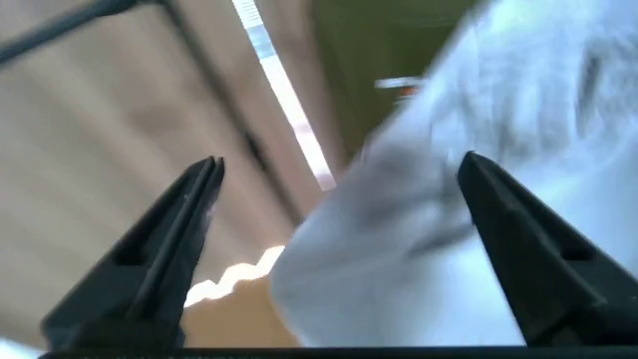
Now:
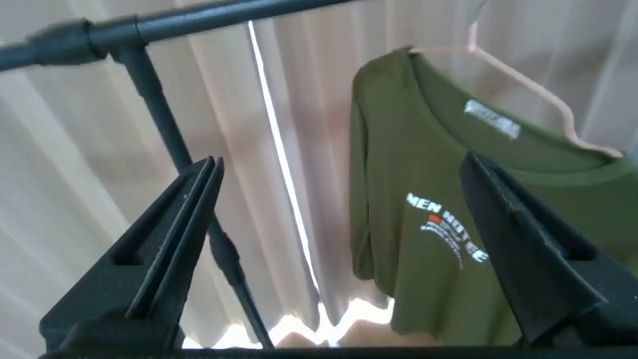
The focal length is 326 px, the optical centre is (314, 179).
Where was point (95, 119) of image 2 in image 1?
[123, 80]
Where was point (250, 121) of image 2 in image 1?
[248, 56]
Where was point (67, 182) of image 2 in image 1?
[113, 141]
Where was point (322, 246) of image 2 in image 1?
[333, 161]
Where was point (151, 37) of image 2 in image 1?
out of view
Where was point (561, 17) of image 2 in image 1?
out of view
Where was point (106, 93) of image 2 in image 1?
[127, 55]
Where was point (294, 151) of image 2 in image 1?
[290, 76]
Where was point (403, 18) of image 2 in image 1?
out of view
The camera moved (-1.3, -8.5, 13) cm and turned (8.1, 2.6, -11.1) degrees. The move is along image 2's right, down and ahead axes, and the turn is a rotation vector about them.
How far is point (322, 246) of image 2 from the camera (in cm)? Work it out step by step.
Match in image 1: (333, 161)
Lens distortion: small
Corrected for the turn = (333, 161) rotated by (-8.1, -2.6, 11.1) degrees = (317, 209)
Parallax in y = 209 - 246 = -37 px
Pixels from centre = 209 - 179 = 30 px
Depth = (focal length · move down - pixels from centre · move ahead) / parallax = (326 · (-8.5) - 30 · 13) / (-37) = (-2771 - 390) / (-37) = -3161 / (-37) = 85.4 cm
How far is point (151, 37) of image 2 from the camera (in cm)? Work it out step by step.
Match in image 1: out of view, so can't triangulate
Depth ≈ 30.2 cm
